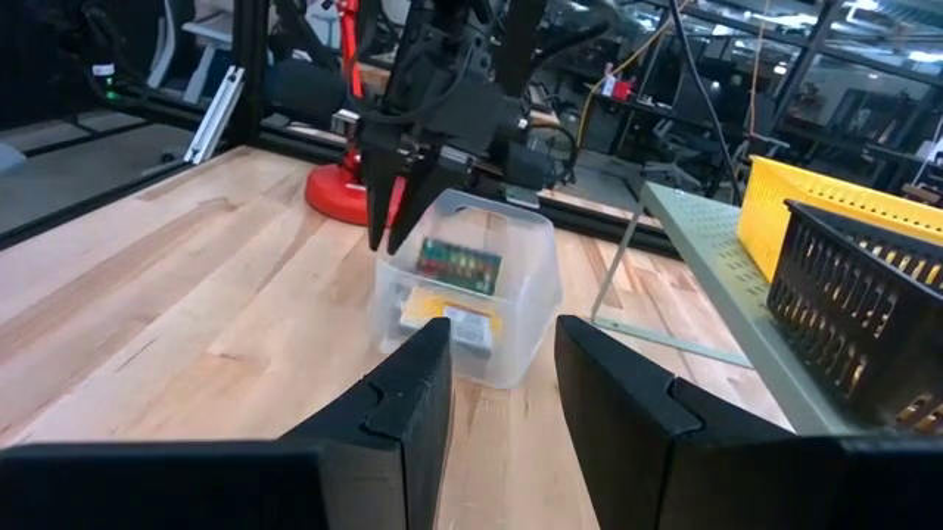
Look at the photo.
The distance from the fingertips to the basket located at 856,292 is 14.2 centimeters.
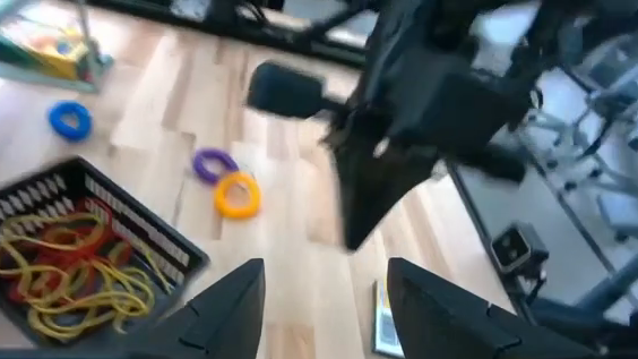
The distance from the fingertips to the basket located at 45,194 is 28.8 centimeters.
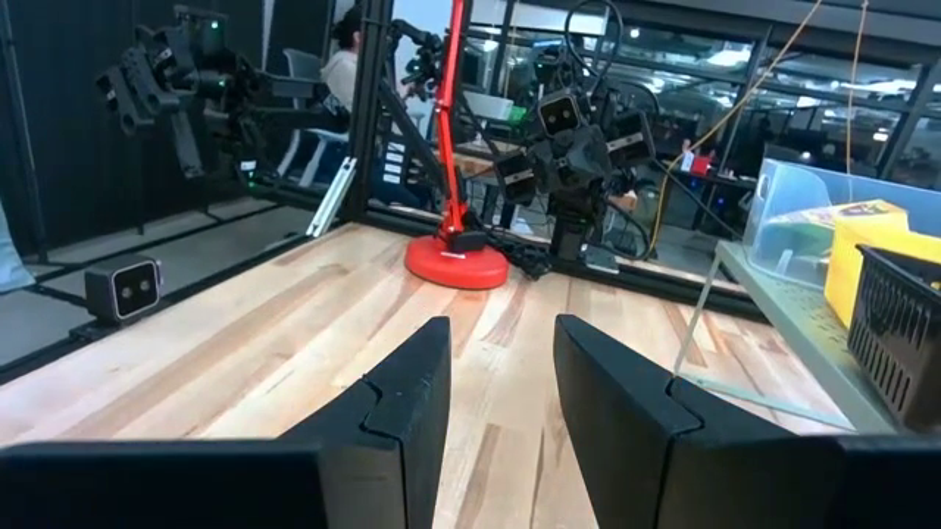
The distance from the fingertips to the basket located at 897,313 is 18.6 centimeters.
